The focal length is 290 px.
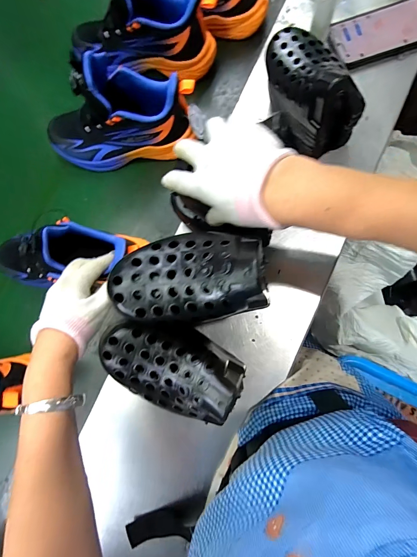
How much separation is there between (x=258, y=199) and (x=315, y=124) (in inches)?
7.52

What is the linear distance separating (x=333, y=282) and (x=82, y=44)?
63.0 centimetres

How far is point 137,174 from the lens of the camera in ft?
1.591

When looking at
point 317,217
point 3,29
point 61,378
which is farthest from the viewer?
point 3,29

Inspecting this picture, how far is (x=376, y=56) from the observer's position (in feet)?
1.497

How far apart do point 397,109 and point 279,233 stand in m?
0.266

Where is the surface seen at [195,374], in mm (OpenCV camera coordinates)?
(-12, 87, 264)

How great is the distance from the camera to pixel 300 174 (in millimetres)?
223

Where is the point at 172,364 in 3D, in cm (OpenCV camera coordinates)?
(-3.4, 8.1, 27.2)

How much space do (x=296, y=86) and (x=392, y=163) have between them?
454 mm

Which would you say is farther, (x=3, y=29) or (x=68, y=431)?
(x=3, y=29)

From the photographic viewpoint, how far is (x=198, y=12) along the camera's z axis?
0.429m

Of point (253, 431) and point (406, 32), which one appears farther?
point (406, 32)

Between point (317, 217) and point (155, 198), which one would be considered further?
point (155, 198)

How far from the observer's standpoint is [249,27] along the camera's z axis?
0.500m

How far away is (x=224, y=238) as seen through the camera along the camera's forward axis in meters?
0.270

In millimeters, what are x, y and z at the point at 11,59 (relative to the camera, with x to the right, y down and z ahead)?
(-573, -636, 841)

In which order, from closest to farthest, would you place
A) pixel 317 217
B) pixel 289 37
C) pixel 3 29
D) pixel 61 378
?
pixel 317 217
pixel 61 378
pixel 289 37
pixel 3 29

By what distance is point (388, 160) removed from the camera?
0.657m

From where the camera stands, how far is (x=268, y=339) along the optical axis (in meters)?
0.412

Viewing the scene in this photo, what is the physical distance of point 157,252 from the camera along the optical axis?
0.869 feet

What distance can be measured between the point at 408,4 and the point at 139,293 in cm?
62.5

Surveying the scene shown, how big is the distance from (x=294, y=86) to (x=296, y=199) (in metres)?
0.203
